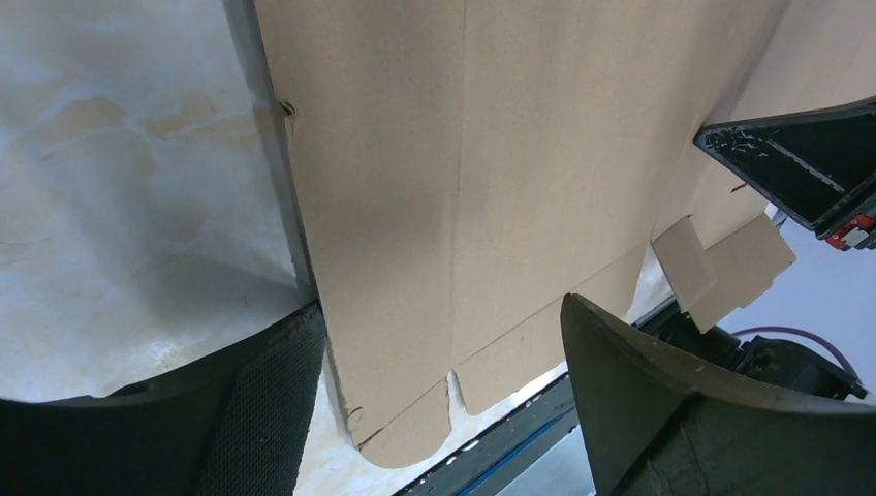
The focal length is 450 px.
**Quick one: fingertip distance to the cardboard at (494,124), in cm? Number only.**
6.6

